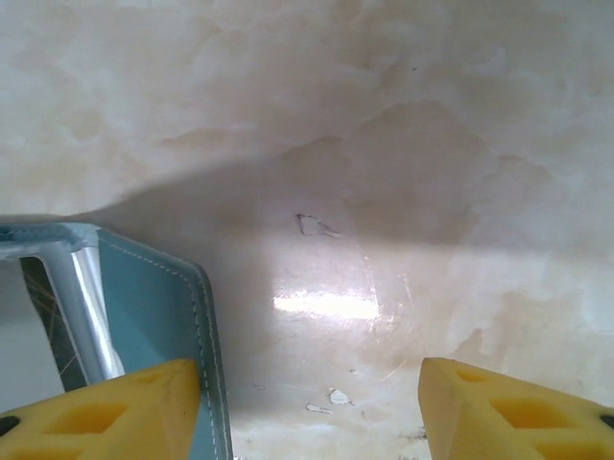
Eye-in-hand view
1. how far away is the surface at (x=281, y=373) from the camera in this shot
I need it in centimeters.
Close to 14.8 centimeters.
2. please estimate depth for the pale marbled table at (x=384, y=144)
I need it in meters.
The depth is 0.122 meters.
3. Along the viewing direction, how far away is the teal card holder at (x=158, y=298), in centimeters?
I'd estimate 12.0 centimeters.
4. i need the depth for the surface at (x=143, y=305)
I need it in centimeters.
About 12.4 centimeters from the camera.
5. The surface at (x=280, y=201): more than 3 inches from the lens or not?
yes
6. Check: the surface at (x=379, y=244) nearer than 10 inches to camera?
yes
